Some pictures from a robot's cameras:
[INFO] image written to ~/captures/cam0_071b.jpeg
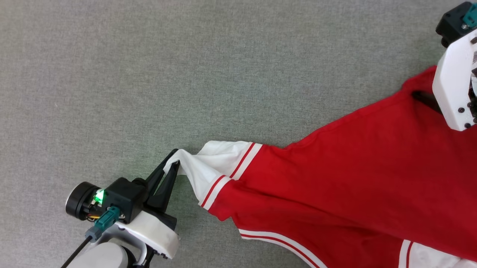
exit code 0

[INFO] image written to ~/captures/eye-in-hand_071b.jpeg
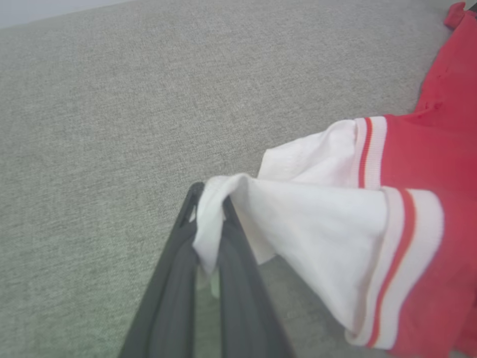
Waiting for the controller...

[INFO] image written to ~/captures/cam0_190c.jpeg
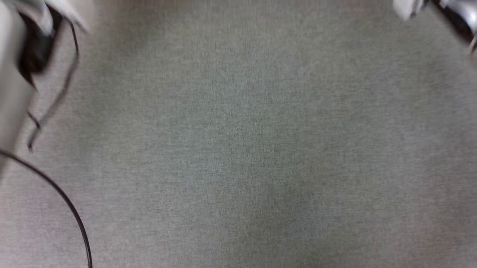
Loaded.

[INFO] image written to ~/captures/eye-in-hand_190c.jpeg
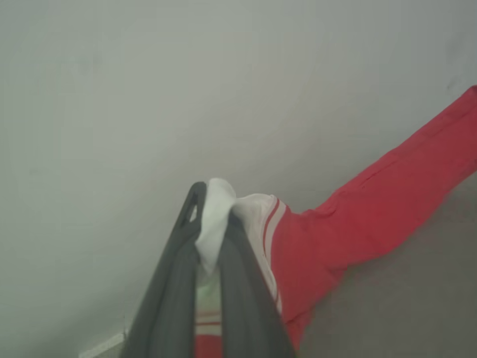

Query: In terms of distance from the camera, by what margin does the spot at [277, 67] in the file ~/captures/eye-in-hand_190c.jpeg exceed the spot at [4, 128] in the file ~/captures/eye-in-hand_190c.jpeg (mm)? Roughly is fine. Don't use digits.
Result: Ninety-six millimetres.
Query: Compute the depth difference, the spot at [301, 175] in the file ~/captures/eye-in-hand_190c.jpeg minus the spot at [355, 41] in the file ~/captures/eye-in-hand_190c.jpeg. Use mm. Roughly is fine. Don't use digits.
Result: Eighty-four millimetres.
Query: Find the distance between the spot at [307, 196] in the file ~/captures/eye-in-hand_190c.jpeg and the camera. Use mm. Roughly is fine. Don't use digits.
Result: Four hundred eighty-three millimetres.
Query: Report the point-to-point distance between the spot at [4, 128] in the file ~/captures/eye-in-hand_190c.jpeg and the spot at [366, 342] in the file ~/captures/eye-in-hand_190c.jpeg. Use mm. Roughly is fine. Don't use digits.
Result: Four hundred eighteen millimetres.
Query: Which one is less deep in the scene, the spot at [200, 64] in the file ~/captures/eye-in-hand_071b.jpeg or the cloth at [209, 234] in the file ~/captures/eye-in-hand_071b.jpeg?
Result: The cloth at [209, 234] in the file ~/captures/eye-in-hand_071b.jpeg.
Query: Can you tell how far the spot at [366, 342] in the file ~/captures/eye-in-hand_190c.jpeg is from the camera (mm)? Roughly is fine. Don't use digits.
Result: Two hundred nine millimetres.
